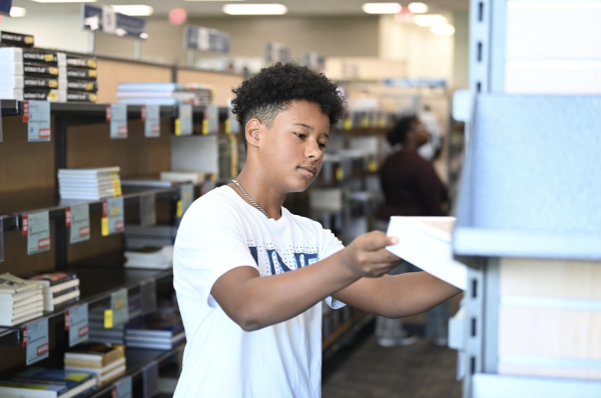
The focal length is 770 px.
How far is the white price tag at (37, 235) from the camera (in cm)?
267.8
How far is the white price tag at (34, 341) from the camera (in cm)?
269.1
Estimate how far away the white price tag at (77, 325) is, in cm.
294.5
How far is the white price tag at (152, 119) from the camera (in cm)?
355.7
